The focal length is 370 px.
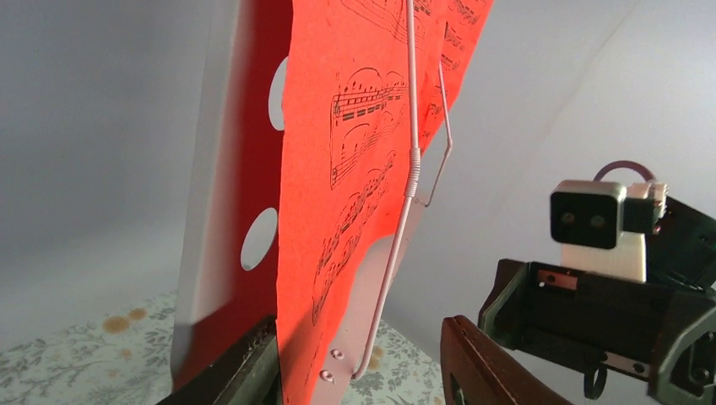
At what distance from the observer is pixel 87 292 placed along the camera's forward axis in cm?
61.4

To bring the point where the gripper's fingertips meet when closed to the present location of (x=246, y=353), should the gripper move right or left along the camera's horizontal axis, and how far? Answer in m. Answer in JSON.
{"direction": "left", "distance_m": 0.024}

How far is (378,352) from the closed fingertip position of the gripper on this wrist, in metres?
0.816

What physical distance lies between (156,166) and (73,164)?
11.7 cm

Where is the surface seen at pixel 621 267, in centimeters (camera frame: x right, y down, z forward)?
(18.0, 4.5, 24.8)

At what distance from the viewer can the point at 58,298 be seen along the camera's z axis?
0.579 metres

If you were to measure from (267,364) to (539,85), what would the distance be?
0.814m

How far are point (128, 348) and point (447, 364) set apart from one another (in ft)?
2.360

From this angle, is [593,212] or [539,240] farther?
[539,240]

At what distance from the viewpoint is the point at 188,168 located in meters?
0.647

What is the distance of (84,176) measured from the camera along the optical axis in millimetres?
511

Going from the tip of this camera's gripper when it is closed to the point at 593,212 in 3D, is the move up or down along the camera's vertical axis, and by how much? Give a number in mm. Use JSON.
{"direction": "up", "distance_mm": 27}

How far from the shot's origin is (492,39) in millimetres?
771

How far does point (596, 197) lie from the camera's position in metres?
0.237

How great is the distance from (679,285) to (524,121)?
550mm

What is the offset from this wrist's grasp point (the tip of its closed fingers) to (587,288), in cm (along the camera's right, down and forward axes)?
(15.6, 2.5, 15.6)

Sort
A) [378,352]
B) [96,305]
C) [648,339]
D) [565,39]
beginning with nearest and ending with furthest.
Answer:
1. [648,339]
2. [96,305]
3. [565,39]
4. [378,352]

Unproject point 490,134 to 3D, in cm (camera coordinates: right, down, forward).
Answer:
(28.9, -14.8, 80.7)

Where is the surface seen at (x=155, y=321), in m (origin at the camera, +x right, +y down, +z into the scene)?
(-0.391, 0.231, 0.695)

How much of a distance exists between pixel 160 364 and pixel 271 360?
2.241ft

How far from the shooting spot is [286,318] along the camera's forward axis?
0.094 m

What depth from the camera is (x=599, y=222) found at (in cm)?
24.2

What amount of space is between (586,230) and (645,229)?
33 millimetres

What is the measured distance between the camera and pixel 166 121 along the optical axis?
0.568 metres

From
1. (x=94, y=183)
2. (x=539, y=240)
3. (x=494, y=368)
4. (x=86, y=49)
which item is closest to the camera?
(x=494, y=368)

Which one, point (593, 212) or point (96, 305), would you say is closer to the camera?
point (593, 212)

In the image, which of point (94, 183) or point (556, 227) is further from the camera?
point (94, 183)
